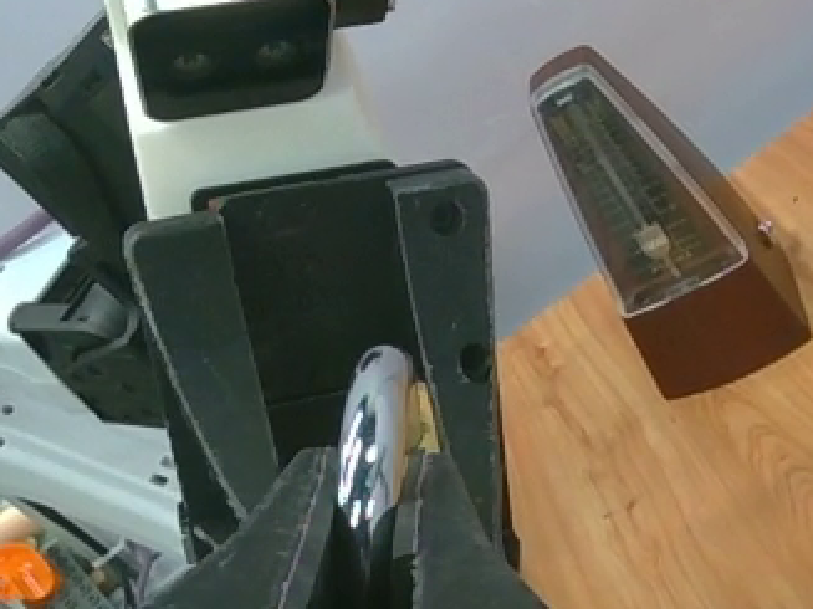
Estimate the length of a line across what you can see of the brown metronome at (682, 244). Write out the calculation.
True size ≈ 20.7 cm
Endpoints: (584, 48), (748, 375)
Apparent size = √((748 - 584)² + (375 - 48)²) = 366 px
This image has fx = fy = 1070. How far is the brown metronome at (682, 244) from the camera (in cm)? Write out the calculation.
Depth = focal length × true size / apparent size = 1070 × 20.7 / 366 = 60.5 cm
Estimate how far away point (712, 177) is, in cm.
60.3
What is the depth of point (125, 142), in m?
0.300
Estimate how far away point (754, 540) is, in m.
0.535
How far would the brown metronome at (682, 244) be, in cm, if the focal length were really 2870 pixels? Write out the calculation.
Depth = focal length × true size / apparent size = 2870 × 20.7 / 366 = 162.3 cm
